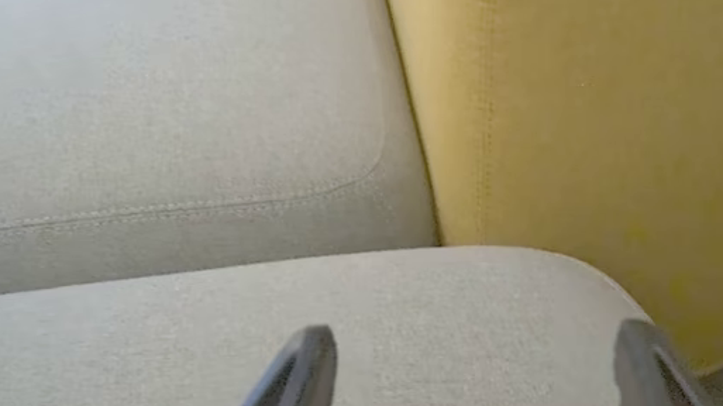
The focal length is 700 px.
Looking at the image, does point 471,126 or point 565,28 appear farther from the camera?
point 471,126

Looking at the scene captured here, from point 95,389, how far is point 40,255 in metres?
0.217

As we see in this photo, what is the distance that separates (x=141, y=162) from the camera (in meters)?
0.543

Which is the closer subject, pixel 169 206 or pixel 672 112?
pixel 672 112

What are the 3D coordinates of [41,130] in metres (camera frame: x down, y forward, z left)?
(-0.053, 0.574, 0.240)

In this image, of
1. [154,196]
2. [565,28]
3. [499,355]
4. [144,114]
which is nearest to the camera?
[499,355]

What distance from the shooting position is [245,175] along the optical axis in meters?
0.534

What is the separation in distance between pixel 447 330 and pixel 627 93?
194 millimetres

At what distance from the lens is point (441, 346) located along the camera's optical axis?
34.8 centimetres

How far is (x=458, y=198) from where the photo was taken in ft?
1.709

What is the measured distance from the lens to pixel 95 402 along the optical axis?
0.328 meters

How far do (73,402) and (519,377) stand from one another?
0.208 meters

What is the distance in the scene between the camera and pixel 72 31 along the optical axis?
2.295 ft

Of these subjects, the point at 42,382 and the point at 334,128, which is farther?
the point at 334,128

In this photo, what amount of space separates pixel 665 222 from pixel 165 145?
0.376m

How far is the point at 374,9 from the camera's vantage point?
0.793m

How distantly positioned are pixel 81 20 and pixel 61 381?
1.542 ft

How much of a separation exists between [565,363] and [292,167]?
27.7 cm

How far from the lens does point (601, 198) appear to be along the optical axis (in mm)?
473

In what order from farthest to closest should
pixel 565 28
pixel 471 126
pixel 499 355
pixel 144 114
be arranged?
pixel 144 114 → pixel 471 126 → pixel 565 28 → pixel 499 355

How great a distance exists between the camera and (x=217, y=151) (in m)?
0.547

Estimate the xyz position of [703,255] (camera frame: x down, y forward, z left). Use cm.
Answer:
(3.9, 51.0, -26.7)

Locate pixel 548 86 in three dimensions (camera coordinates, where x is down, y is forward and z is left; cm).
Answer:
(-7.2, 43.0, -11.6)
